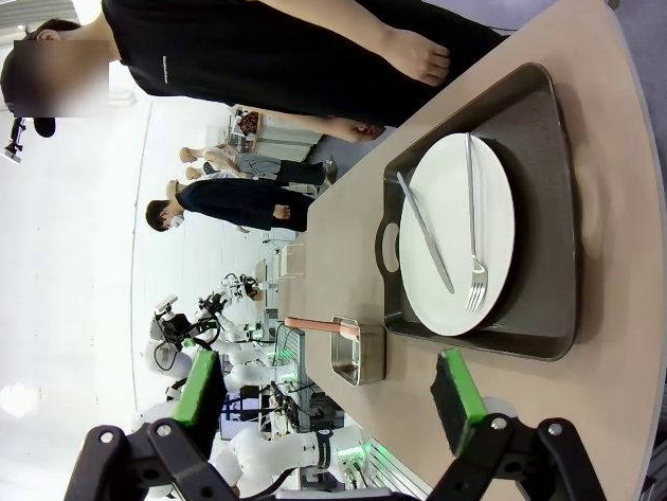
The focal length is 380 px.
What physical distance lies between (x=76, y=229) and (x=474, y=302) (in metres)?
4.785

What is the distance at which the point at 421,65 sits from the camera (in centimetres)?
55.4

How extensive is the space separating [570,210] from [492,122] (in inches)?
6.90

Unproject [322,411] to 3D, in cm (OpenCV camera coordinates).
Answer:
(-7.4, 104.7, 235.3)

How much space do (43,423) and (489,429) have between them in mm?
5581

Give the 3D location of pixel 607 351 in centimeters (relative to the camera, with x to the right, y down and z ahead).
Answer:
(23.4, 8.5, 26.2)

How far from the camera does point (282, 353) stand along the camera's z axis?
2.819 m

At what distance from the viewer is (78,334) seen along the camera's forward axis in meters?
3.860

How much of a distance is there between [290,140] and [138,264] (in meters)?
2.310

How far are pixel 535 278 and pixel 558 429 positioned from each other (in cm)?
30.5

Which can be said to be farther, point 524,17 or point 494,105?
point 524,17

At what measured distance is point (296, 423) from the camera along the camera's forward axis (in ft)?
7.323

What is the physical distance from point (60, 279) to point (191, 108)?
2.659m

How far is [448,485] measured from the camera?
0.076 m

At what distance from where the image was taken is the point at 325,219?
3.782ft

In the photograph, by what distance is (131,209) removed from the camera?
4144 millimetres

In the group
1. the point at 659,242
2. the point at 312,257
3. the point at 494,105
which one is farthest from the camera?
the point at 312,257

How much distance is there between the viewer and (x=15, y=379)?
11.446 ft

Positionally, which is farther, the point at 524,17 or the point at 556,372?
the point at 524,17

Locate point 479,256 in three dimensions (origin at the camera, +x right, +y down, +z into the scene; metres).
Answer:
(0.170, 0.007, 0.427)

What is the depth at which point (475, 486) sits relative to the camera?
7.5 cm

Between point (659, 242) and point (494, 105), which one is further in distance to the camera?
point (494, 105)

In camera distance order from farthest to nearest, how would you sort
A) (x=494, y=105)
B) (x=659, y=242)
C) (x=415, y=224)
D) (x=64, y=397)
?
(x=64, y=397), (x=415, y=224), (x=494, y=105), (x=659, y=242)
